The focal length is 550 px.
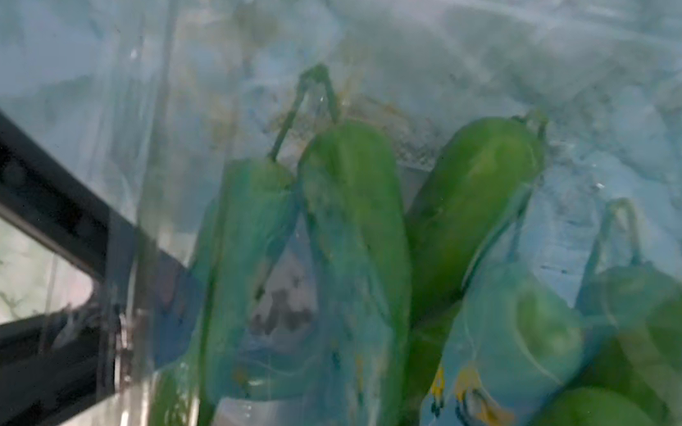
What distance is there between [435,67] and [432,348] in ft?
0.258

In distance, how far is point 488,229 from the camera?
0.390 ft

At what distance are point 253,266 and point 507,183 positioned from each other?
5.1 centimetres

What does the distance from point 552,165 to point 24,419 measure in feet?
0.471

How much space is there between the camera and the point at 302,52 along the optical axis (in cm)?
15.2

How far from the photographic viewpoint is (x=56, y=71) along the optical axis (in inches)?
5.33

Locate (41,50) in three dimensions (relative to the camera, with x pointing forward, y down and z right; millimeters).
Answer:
(135, -40, -78)

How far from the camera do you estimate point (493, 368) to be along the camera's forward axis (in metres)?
0.103

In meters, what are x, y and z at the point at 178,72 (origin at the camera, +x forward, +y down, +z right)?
(0.144, -0.034, -0.043)

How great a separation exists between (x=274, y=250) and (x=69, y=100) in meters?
0.073

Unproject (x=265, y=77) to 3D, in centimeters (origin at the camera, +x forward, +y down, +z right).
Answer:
(15.0, -3.3, -2.1)

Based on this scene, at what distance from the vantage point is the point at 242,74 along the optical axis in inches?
5.82

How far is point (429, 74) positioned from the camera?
0.527 ft

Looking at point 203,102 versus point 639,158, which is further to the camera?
point 639,158

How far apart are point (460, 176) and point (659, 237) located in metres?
0.081

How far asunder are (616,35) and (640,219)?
4.6 centimetres

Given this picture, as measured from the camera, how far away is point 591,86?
172 mm

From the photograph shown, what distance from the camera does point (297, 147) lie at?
150 mm

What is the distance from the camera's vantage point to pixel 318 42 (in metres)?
0.154
